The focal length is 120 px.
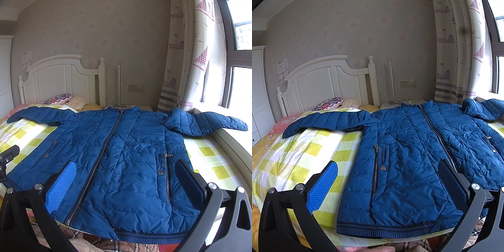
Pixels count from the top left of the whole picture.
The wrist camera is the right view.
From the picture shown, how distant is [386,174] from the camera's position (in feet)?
0.79

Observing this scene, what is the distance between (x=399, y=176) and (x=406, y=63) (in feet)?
4.09

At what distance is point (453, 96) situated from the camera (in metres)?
0.89

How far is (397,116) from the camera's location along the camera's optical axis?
52.2 cm

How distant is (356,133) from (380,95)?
3.105ft

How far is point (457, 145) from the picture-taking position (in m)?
0.27

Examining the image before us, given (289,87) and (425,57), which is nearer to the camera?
(425,57)

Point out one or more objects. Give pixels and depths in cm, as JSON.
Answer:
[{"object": "blue quilted jacket", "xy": [416, 155], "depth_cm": 27.2}]

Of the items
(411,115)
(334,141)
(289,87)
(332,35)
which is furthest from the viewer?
(289,87)

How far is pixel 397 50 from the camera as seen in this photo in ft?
3.63

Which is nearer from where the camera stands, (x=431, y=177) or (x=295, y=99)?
(x=431, y=177)

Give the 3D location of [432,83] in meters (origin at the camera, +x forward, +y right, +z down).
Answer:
(1.217, 0.618, -0.493)

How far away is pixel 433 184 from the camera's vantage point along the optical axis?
7.54 inches

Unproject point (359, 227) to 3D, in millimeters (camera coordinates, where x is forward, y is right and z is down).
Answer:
(139, -35, 162)

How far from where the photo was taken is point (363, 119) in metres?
0.52

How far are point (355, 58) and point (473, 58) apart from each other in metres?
1.14

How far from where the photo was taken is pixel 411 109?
0.59 m

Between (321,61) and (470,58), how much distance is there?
4.855 ft
